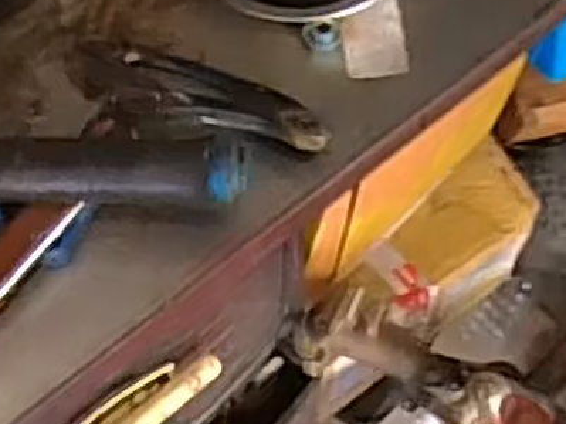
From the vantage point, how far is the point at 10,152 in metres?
0.542

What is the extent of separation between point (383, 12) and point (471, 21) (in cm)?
5.6

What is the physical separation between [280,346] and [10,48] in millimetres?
299

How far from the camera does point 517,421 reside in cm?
57.6

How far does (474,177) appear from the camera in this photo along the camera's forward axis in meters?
1.051

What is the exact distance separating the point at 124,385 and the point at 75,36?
0.212m

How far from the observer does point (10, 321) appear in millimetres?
575

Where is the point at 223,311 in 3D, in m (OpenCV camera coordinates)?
(-0.037, 0.061, 0.675)

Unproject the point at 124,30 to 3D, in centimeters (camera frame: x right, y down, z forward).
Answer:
(-9.7, -11.0, 64.9)

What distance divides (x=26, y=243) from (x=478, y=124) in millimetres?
519

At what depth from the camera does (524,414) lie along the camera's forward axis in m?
0.575

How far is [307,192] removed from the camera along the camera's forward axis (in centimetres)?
59.5

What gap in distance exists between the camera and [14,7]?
25.84 inches

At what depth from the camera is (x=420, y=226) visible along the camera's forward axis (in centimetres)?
104.9

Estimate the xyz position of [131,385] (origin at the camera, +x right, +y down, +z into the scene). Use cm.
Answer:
(-9.1, 10.3, 65.4)

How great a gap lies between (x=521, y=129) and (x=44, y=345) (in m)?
0.615

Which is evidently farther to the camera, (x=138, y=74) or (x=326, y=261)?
(x=326, y=261)

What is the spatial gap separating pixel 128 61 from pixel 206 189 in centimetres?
12.7

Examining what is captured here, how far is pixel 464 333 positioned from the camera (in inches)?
55.06

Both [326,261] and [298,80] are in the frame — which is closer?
[298,80]

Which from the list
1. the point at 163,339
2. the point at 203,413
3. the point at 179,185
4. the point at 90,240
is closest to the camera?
the point at 179,185

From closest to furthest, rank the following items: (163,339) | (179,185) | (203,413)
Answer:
(179,185) < (163,339) < (203,413)

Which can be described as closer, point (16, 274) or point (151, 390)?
point (16, 274)
